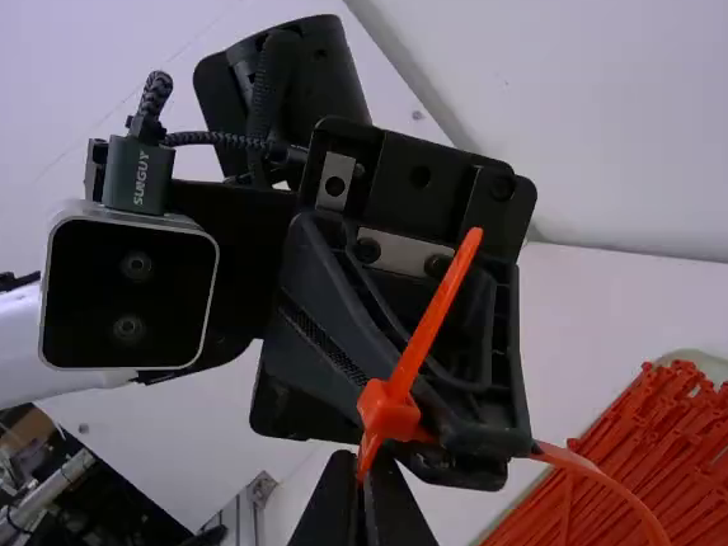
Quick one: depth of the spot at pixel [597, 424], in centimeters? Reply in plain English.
From the lens, the spot at pixel [597, 424] is about 47.5 centimeters away.
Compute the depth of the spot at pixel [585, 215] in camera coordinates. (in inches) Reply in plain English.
The spot at pixel [585, 215] has a depth from the camera of 29.7 inches.
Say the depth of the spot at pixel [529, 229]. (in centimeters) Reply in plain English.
The z-distance from the camera to the spot at pixel [529, 229] is 91.2 centimeters.
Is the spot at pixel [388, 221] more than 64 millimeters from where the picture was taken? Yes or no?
yes
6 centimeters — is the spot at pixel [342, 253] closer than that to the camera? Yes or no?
no
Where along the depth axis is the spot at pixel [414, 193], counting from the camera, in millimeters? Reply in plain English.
The spot at pixel [414, 193] sits 149 millimeters from the camera.
